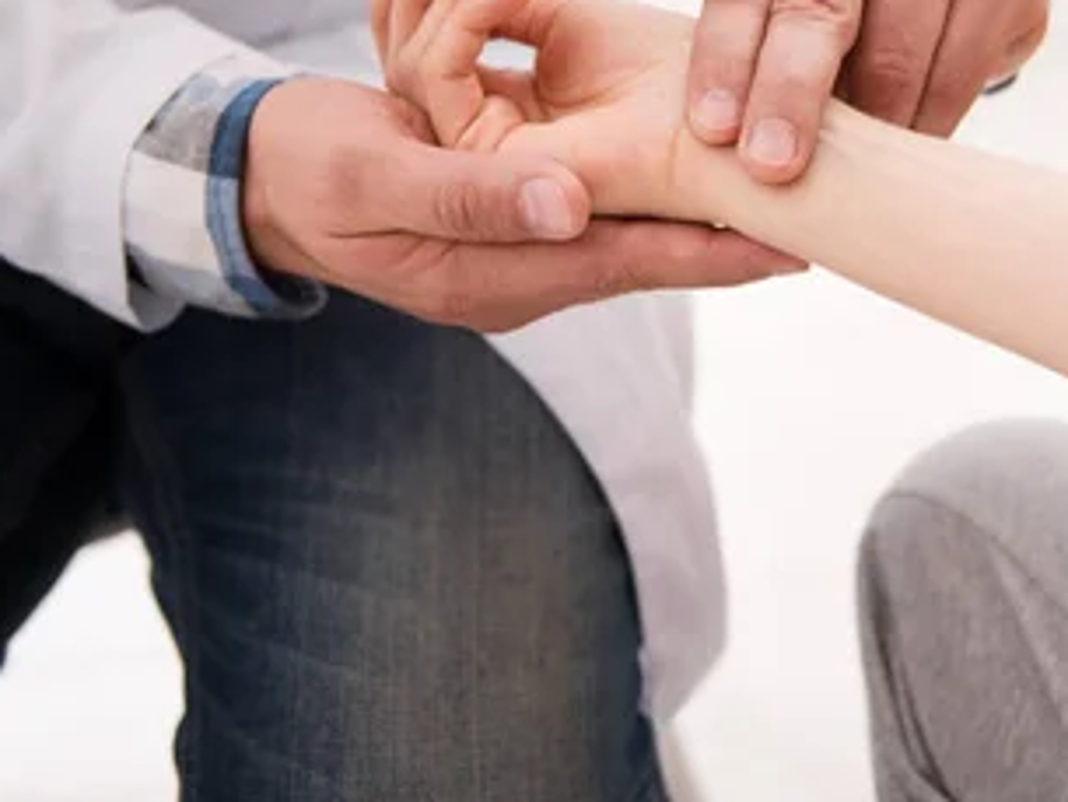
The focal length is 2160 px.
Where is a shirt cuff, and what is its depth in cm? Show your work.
Pixel: (204, 197)
Edges: (197, 75), (215, 309)
Apparent span = sqrt((215 - 197)^2 + (309 - 75)^2) = 235 px
Real span ≈ 7.5 cm
Distance = focal length * real span / apparent span = 2160 * 7.5 / 235 = 68.9 cm
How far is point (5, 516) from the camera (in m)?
0.76
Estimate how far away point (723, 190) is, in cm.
64.8
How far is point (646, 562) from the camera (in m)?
0.77
